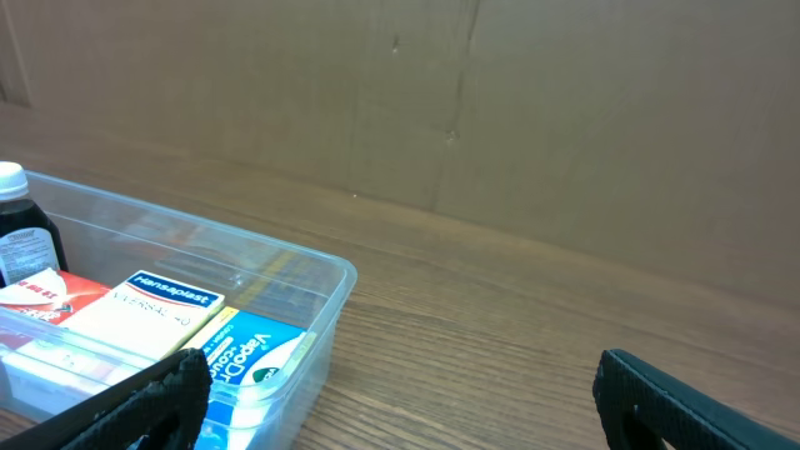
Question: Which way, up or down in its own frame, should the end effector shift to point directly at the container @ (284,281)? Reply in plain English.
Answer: The gripper should go down.

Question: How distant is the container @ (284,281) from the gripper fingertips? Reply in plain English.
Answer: approx 23.2 cm

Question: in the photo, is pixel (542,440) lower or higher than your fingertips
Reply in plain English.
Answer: Pixel (542,440) is lower in the photo.

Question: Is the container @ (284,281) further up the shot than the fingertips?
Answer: Yes.

